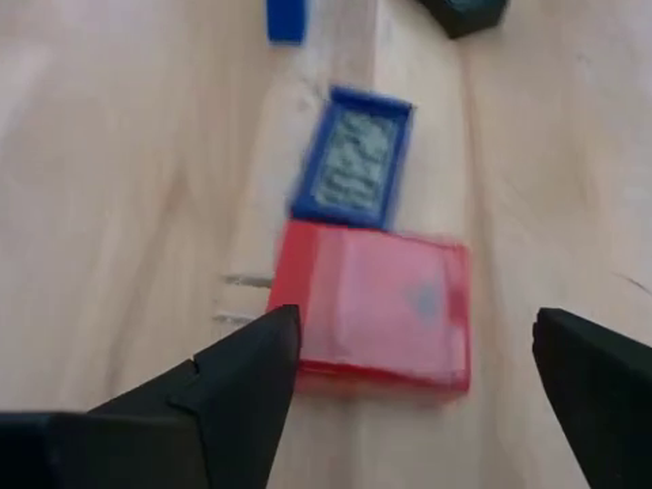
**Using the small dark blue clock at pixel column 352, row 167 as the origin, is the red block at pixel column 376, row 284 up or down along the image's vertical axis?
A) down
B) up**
A

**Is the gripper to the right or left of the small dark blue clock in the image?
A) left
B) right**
B

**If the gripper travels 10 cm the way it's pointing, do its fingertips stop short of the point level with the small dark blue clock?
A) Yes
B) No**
B

